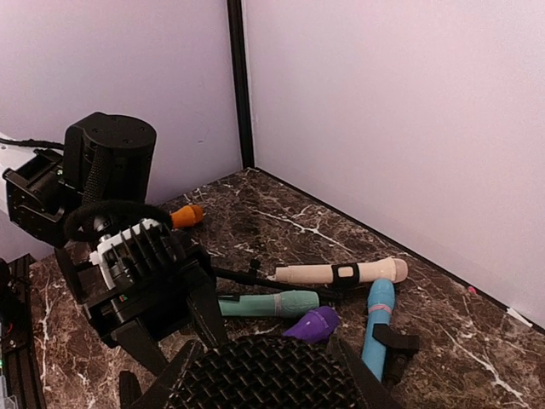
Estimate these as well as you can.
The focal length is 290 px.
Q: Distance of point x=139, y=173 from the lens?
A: 19.9 cm.
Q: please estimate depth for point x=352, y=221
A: 64.6 cm.
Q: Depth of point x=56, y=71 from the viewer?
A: 49.2 cm.
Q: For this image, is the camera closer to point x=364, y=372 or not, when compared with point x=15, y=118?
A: Yes.
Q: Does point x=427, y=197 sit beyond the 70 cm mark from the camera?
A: No.
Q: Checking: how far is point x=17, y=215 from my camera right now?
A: 20.0 cm.
